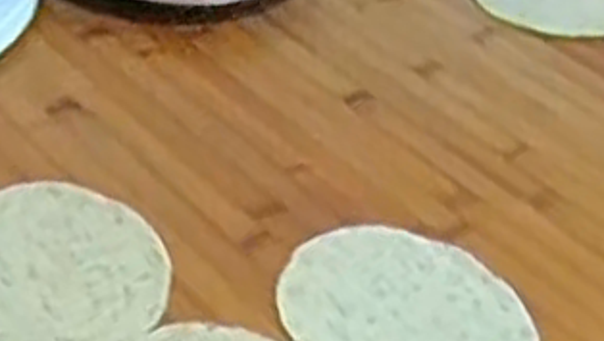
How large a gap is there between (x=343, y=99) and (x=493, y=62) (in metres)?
0.122

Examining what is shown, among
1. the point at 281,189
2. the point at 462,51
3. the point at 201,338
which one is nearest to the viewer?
the point at 201,338

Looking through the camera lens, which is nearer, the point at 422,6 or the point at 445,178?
the point at 445,178

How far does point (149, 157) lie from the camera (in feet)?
2.452

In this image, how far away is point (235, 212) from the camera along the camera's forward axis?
710 mm

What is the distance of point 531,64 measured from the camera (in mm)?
876

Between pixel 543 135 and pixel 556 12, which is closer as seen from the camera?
pixel 543 135

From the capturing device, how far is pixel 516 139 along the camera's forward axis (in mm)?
799

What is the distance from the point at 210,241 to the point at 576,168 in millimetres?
249

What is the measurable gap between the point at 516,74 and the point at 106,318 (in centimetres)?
37.1

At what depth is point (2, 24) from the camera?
0.813 m

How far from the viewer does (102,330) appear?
0.621m

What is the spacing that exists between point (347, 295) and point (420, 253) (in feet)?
0.194

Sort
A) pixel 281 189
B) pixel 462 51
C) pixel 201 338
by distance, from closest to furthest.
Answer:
pixel 201 338
pixel 281 189
pixel 462 51

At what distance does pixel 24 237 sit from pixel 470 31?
39.0 centimetres

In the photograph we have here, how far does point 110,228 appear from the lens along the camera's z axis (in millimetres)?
681

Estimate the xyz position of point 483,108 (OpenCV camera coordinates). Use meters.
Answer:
(0.121, -0.041, 0.826)

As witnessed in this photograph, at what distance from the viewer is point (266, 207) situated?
2.359 feet

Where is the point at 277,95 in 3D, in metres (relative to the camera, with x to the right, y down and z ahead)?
(-0.016, -0.050, 0.820)

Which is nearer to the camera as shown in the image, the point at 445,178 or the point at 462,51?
the point at 445,178

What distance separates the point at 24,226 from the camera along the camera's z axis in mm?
676

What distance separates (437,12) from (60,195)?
0.355m

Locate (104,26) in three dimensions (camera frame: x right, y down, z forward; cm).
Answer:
(-14.0, -10.2, 86.9)
